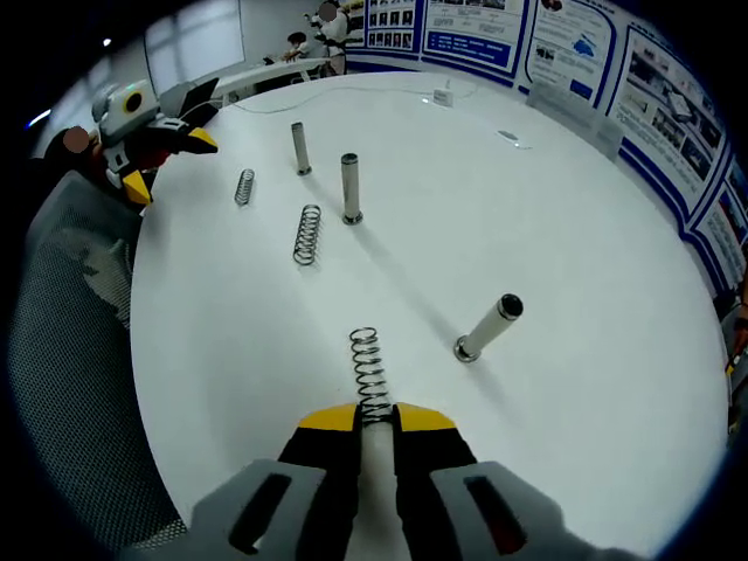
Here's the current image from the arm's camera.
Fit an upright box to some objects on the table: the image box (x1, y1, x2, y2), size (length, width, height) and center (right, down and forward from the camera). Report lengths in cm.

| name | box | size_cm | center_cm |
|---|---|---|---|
| white cylindrical post | [453, 293, 524, 362] | [1.4, 1.1, 5.8] | [5.3, 2.6, 11.1] |

